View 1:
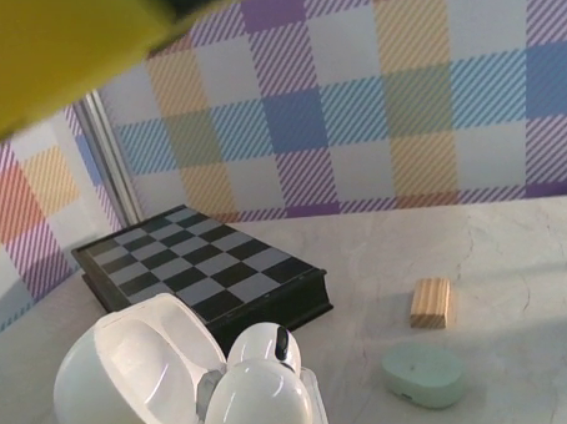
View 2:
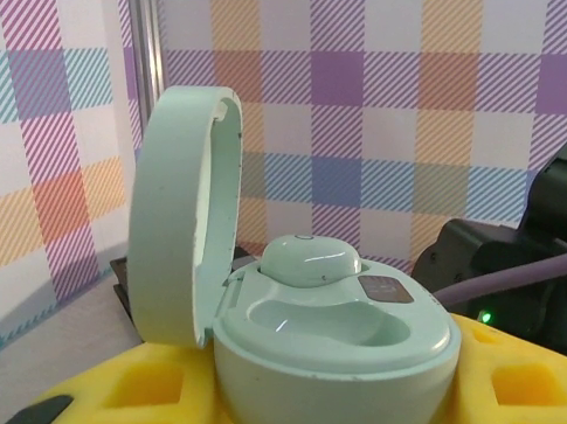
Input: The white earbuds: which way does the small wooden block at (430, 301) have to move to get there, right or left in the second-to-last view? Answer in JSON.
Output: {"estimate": "left"}
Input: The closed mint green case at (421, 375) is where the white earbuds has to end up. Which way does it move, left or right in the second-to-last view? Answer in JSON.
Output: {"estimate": "right"}
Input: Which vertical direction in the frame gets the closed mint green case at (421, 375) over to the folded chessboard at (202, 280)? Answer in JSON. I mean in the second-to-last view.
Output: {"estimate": "up"}
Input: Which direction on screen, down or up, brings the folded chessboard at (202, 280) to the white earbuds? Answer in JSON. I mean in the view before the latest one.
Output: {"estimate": "down"}
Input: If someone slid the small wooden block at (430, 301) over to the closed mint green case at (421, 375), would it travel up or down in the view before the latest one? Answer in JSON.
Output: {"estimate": "down"}
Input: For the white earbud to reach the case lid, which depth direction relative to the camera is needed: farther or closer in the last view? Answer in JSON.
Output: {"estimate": "closer"}
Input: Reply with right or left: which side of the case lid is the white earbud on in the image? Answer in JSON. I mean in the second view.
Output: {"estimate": "right"}
